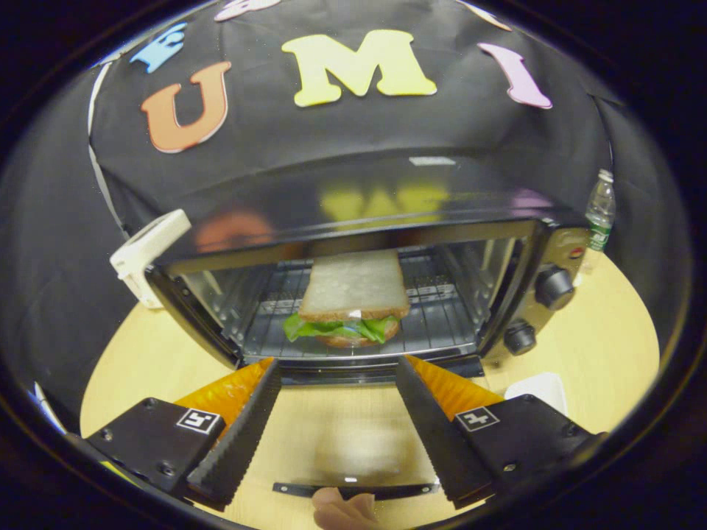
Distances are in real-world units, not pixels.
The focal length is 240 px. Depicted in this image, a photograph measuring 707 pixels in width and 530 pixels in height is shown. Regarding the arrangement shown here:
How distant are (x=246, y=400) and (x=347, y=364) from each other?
6.70 inches

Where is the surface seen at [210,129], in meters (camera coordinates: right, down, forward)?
(-0.308, -0.350, 0.375)

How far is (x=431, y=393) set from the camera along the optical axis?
9.7cm

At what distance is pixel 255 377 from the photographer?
11.7 centimetres

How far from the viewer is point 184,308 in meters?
0.165

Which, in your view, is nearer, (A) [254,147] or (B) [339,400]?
(B) [339,400]

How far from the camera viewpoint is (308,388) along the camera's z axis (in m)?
0.245

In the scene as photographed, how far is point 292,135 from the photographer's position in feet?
1.411

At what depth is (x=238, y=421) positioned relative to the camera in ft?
0.231

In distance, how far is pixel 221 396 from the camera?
8.6cm

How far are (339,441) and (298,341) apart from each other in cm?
14.7

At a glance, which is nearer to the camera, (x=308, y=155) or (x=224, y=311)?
(x=224, y=311)

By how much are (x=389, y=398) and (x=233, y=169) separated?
547 millimetres

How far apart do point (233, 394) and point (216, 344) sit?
13.4 cm

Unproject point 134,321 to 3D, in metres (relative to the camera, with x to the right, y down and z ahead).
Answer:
(-0.523, 0.154, 0.371)

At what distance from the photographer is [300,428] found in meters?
0.205

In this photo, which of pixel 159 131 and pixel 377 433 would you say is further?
pixel 159 131
